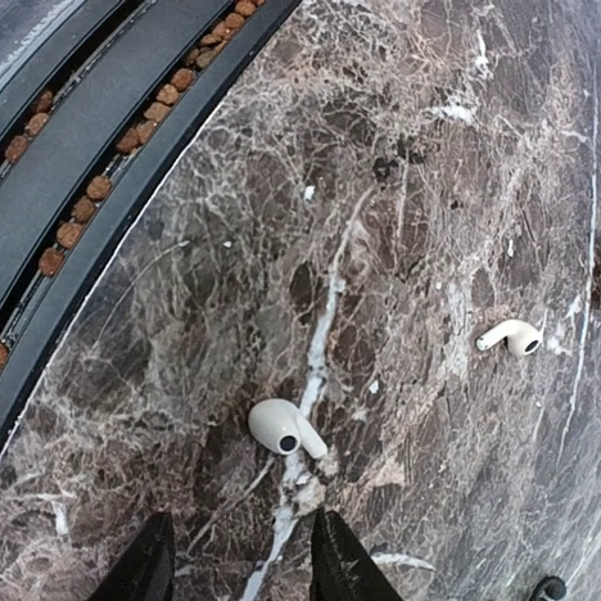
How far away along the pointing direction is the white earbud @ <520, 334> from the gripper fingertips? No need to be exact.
Around 0.08 meters forward.
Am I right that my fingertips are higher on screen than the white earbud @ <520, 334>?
No.
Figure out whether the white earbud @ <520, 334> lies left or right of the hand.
Right, as far as I can tell.
